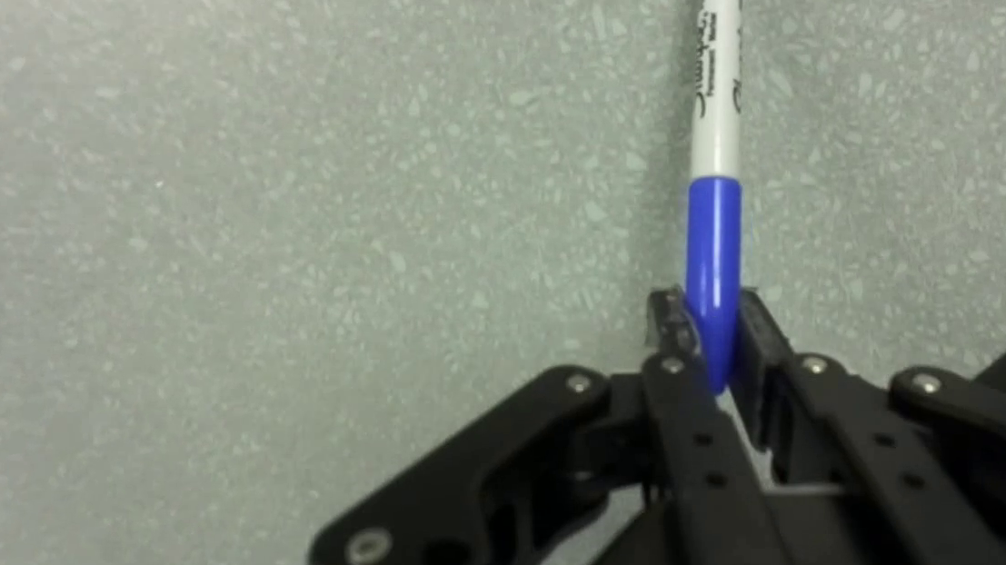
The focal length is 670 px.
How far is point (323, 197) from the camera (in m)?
0.24
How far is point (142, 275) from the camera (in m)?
0.27
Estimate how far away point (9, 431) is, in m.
0.31
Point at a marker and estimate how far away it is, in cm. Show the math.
Location: (715, 188)
Endpoints: (692, 157), (738, 158)
Size in pixels = sqrt((738 - 692)**2 + (158 - 157)**2) = 46 px
Real size ~ 1.1 cm
Depth = focal length * real size / size in pixels = 670 * 1.1 / 46 = 16.0 cm
